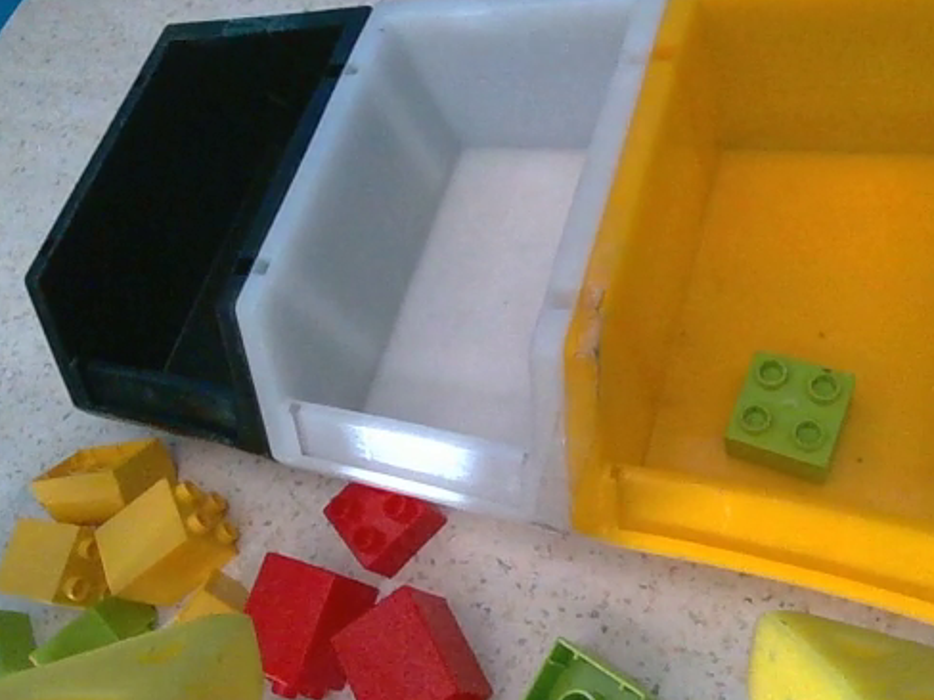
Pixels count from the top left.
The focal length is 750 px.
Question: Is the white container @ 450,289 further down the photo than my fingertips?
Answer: No.

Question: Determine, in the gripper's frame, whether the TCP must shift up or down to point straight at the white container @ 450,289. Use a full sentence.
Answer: In gripper coordinates, the vertical direction toward the white container @ 450,289 is down.

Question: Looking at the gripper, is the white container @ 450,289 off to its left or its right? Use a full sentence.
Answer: Relative to my fingers, the white container @ 450,289 is on my left.

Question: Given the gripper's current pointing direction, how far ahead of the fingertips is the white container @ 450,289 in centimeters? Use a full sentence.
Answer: In the pointing direction, the distance still to close between the jaws and the white container @ 450,289 is 24.0 cm.

